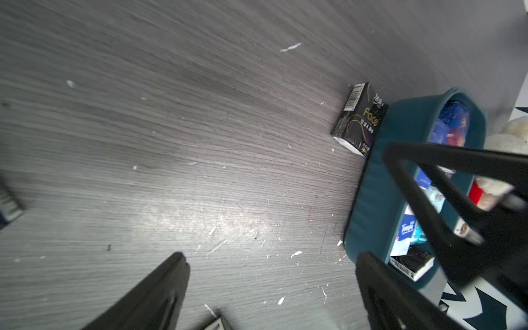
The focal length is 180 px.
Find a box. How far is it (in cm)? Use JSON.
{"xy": [365, 109], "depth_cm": 19.7}
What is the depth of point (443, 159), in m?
0.101
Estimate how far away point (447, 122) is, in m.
0.219
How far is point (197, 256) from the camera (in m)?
0.168
